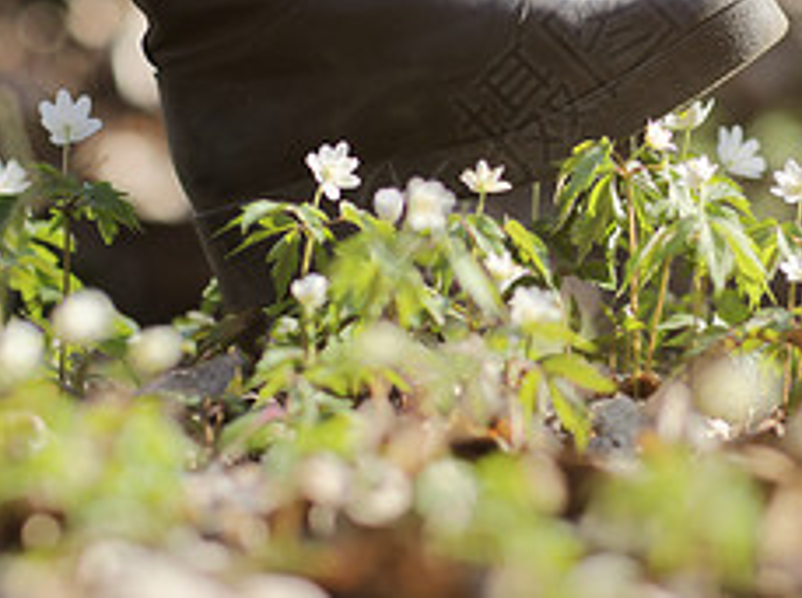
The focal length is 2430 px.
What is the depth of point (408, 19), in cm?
103.2
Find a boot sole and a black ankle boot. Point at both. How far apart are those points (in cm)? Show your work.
Boot sole: pixel (541, 134), depth ≈ 102.4 cm
Black ankle boot: pixel (386, 40), depth ≈ 102.9 cm
Offset across the image ≈ 7.7 cm
Depth offset = 102.9 - 102.4 = 0.5 cm
Total distance = √(offset across the image² + depth offset²) = √(7.7² + 0.5²) = 7.7 cm
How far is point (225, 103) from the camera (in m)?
1.030
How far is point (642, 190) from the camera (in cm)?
95.0
